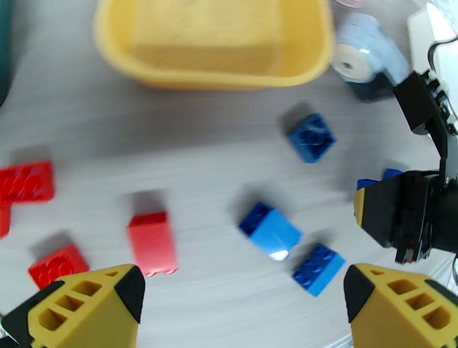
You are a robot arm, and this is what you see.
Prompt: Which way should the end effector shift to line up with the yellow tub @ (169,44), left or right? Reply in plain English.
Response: The yellow tub @ (169,44) lies to the gripper's left.

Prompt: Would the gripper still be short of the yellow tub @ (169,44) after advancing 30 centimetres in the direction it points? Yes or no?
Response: No

